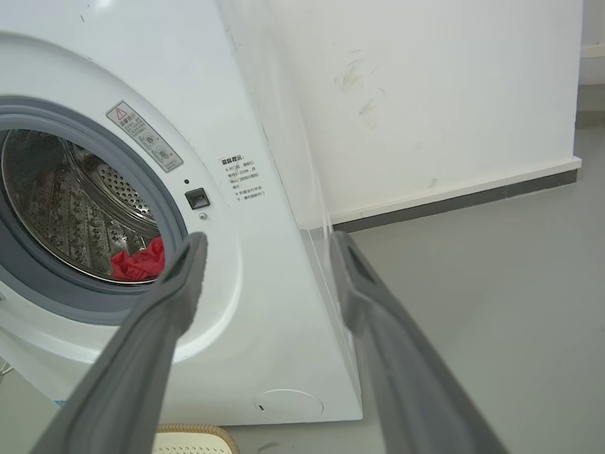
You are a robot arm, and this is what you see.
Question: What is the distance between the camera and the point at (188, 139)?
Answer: 276 mm.

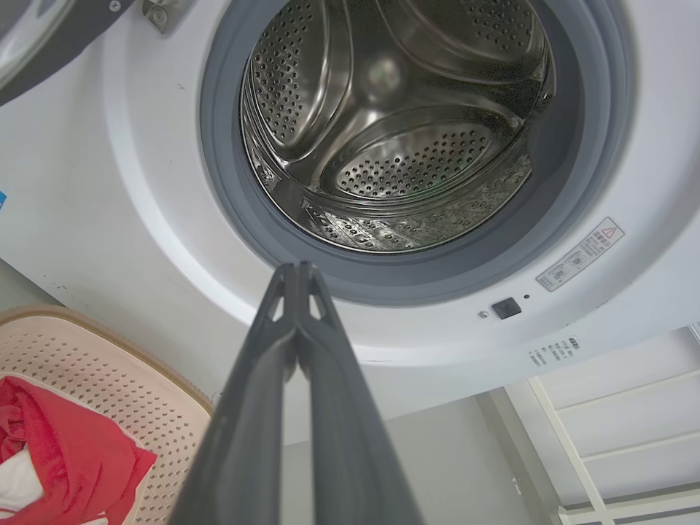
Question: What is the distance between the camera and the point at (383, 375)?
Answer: 449 mm.

